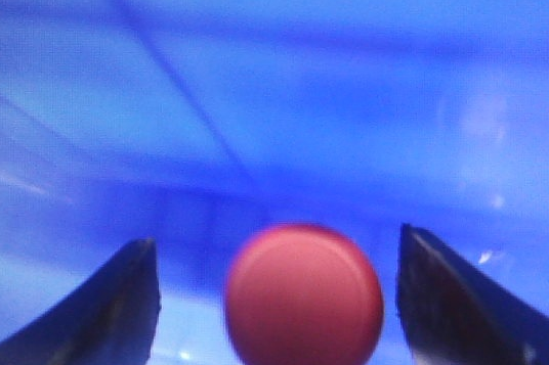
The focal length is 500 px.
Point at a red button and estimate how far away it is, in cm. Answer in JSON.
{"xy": [304, 305], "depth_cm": 11.2}
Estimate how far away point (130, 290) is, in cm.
9.6
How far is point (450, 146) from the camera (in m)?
0.10
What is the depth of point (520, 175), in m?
0.11
